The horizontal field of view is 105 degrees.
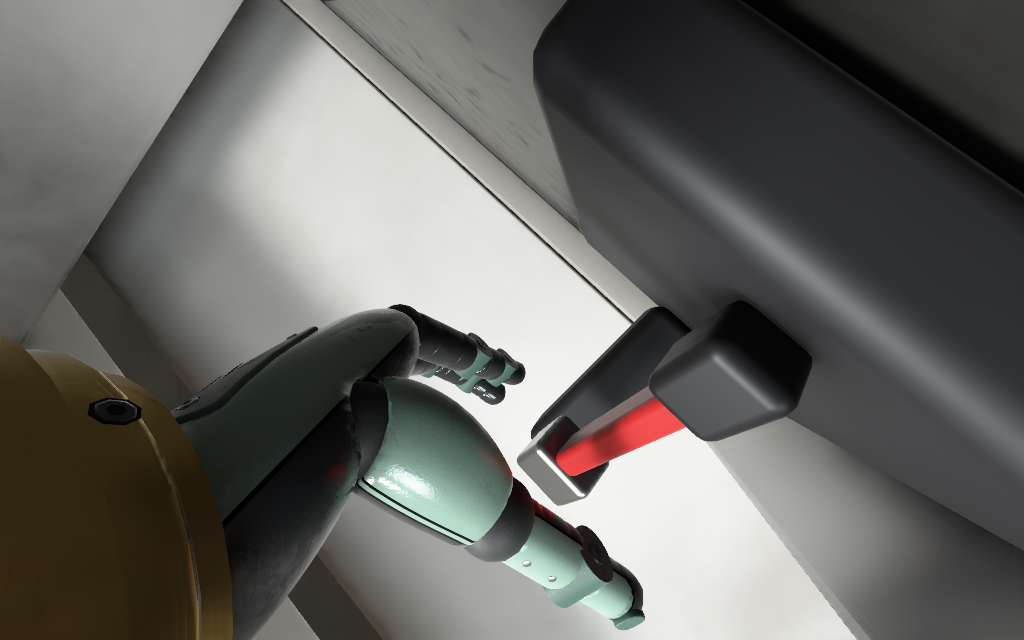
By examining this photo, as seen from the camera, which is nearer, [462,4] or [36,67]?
[462,4]

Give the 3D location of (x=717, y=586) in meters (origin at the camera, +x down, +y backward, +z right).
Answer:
(0.381, -0.562, 0.294)

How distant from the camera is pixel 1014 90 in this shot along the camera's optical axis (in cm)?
5.1

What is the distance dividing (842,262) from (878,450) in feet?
0.246

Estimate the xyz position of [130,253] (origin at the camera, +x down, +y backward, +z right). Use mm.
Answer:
(-142, -839, -814)

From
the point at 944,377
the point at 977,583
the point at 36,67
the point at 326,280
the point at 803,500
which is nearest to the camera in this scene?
the point at 944,377

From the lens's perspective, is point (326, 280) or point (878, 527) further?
point (326, 280)

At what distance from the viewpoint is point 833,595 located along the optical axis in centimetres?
11.9

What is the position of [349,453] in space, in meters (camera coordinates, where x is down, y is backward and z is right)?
(0.022, -0.066, -0.027)

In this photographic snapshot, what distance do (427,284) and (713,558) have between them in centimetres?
60.1

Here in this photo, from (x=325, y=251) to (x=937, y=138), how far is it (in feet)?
2.569

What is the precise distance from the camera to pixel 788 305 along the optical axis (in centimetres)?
6.4

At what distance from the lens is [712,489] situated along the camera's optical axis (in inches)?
22.17

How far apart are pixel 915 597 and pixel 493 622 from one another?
70.2 cm

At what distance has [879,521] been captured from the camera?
126 mm

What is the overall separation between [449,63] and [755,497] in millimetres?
333

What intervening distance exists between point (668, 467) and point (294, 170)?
2.700 feet

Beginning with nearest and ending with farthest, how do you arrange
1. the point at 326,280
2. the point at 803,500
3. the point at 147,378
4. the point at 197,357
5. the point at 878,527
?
the point at 878,527 → the point at 803,500 → the point at 326,280 → the point at 197,357 → the point at 147,378

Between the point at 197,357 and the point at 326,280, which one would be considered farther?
the point at 197,357

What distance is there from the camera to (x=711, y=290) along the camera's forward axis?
94 mm

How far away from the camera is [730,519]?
1.829ft

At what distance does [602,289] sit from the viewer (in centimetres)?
47.3

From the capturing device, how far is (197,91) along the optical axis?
2.598ft
